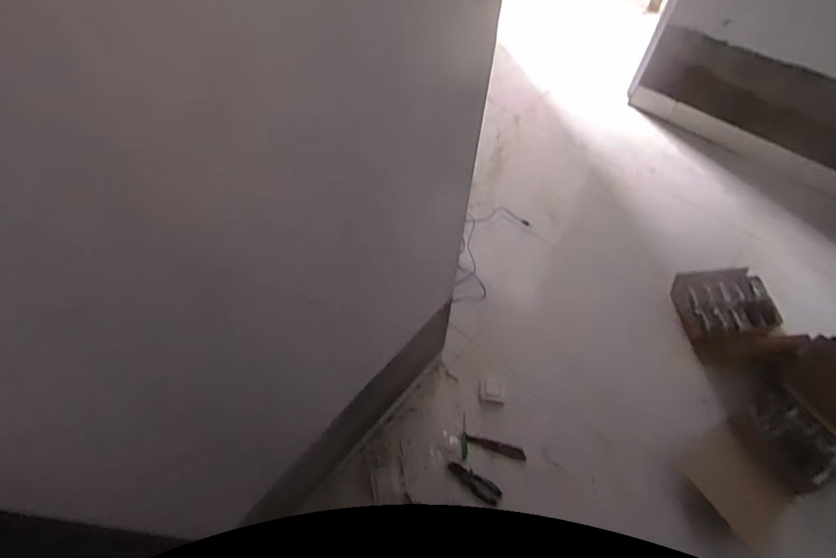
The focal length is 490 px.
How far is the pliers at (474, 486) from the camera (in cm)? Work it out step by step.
Edge pixels: (447, 467), (501, 499)
True size across the line of sight ≈ 18.4 cm
Apparent size = sqrt((501 - 447)^2 + (499 - 467)^2) = 63 px
Depth = focal length * true size / apparent size = 490 * 18.4 / 63 = 143.1 cm
